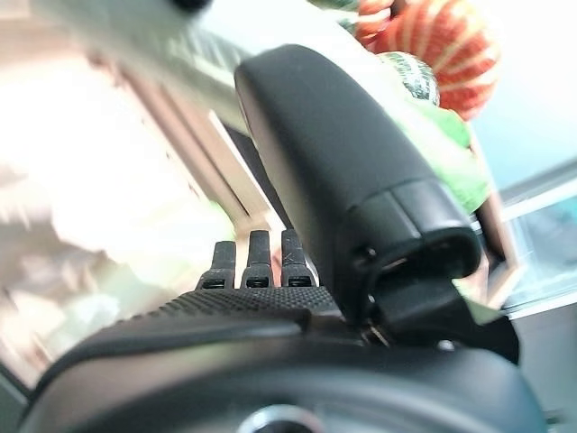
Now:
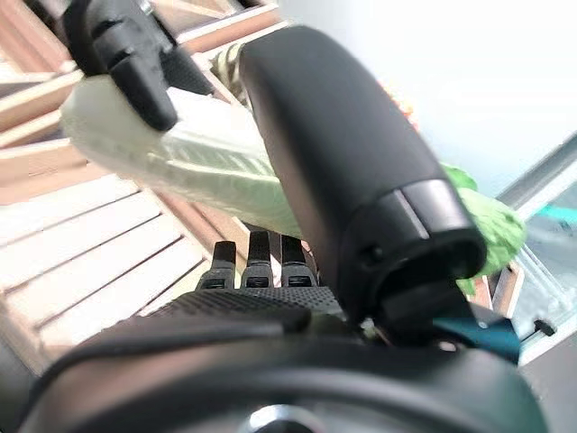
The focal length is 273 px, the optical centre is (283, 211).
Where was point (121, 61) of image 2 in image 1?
out of view
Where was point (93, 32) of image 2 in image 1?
out of view
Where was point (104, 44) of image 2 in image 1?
out of view
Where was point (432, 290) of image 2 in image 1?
on the gripper
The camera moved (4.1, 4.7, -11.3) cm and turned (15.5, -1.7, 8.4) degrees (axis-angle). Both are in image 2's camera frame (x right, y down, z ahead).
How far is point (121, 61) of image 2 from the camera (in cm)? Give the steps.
Match in image 1: out of view, so can't triangulate
Depth by eye ≈ 15.8 cm
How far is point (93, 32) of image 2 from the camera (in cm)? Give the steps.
Match in image 1: out of view, so can't triangulate
Depth by eye ≈ 15.8 cm
